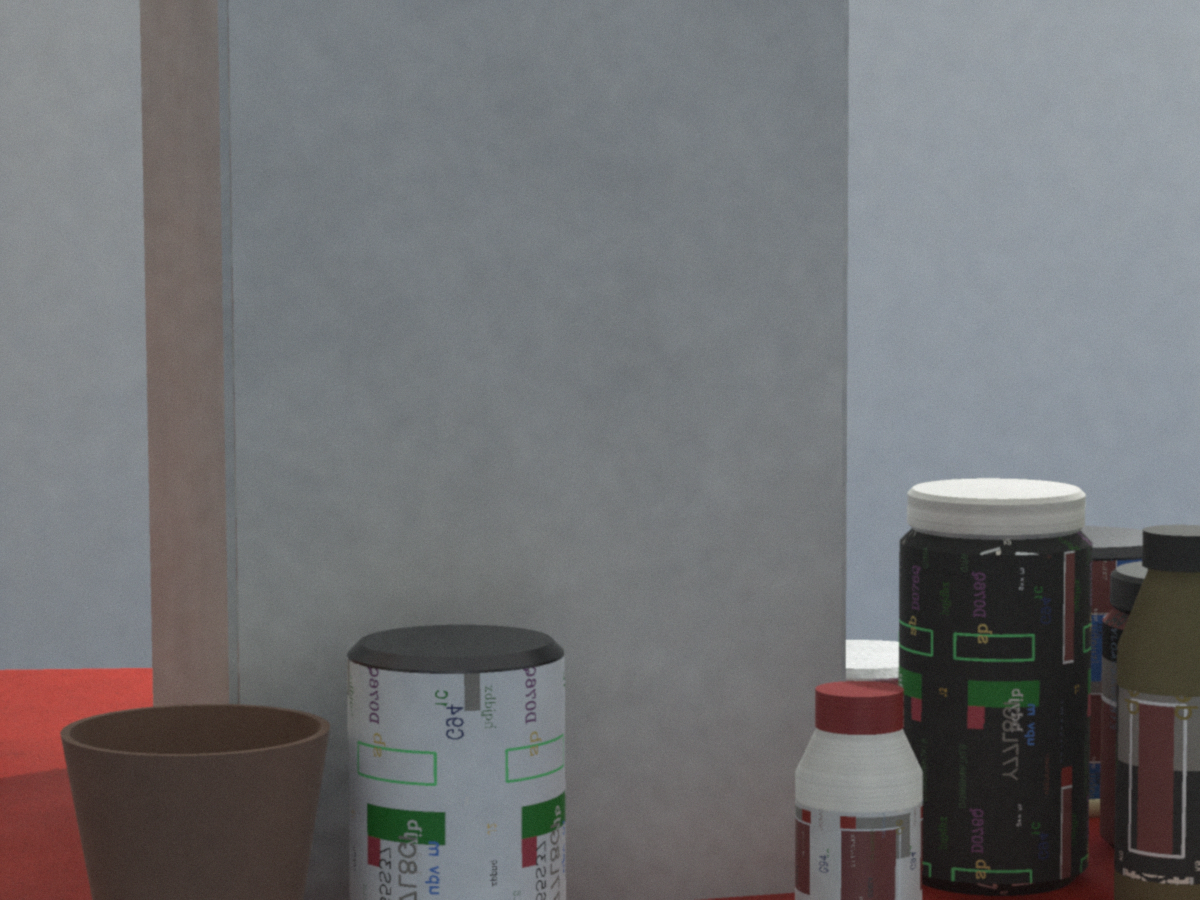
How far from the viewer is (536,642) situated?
1.108 meters

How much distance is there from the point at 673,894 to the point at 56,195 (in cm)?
384.5

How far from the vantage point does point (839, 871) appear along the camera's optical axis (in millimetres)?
1098

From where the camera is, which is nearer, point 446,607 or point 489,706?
point 489,706

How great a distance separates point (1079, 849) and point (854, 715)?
0.160 m

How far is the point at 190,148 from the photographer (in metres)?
1.199

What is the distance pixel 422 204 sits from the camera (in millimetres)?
1148

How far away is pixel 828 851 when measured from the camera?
3.605 ft

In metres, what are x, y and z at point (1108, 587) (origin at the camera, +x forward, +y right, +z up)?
(1.331, 0.207, -0.056)

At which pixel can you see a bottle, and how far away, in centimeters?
[858, 799], 109.4 centimeters

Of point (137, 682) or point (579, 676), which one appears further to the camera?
point (137, 682)

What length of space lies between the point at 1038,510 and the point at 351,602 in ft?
0.825

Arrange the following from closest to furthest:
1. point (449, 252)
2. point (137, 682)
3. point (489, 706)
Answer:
point (489, 706)
point (449, 252)
point (137, 682)

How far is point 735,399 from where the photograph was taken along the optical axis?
3.893 ft

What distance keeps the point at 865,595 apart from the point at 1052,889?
3484 millimetres

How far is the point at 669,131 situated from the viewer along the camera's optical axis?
1169 mm

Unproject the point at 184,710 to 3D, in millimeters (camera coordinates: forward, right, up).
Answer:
(1145, -146, -91)

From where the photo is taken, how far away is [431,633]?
44.40 inches
